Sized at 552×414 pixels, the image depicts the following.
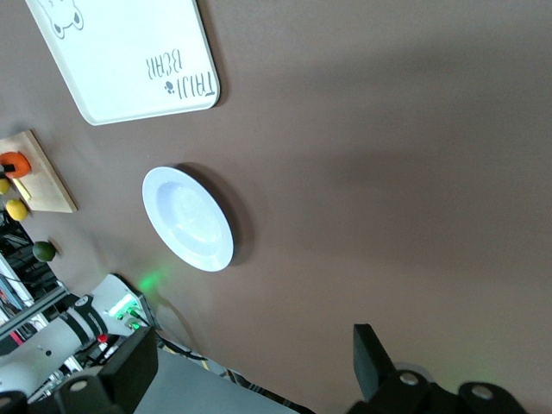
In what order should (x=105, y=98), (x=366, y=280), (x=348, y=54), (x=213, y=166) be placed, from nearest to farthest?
(x=348, y=54) < (x=366, y=280) < (x=213, y=166) < (x=105, y=98)

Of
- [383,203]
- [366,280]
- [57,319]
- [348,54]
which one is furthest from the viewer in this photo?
[57,319]

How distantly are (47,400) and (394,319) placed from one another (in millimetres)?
472

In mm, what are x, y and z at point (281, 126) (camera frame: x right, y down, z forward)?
(5, -107, 434)

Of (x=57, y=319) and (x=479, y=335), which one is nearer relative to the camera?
(x=479, y=335)

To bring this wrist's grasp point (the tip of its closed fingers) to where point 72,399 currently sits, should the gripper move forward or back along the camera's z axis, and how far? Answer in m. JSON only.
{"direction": "back", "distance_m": 0.067}

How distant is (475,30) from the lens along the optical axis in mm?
279

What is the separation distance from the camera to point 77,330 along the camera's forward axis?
35.93 inches

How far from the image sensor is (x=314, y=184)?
45.1 centimetres

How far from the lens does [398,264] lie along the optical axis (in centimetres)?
44.1

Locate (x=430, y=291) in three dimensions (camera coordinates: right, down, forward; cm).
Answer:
(19.9, 10.9, 43.4)

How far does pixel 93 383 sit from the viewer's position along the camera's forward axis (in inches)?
4.13

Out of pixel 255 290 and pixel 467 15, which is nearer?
pixel 467 15

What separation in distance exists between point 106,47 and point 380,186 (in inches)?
19.08

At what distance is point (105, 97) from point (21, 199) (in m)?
0.862

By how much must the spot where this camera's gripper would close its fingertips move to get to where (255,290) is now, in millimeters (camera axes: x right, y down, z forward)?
(-33, 101, 492)

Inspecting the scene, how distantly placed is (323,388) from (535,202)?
569 mm

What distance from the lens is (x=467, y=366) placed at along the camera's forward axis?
0.462 meters

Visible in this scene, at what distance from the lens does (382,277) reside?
466mm

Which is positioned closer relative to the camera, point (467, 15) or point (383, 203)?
point (467, 15)

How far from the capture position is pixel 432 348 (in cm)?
48.0

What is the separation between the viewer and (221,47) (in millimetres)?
423

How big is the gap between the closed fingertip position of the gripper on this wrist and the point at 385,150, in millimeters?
278

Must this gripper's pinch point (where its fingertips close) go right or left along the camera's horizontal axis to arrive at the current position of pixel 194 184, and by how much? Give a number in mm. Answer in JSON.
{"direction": "left", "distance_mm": 124}

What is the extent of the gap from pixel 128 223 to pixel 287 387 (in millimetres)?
553

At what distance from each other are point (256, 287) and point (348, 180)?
32.6cm

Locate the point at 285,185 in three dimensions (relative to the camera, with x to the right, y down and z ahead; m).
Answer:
(0.011, -0.033, 0.480)
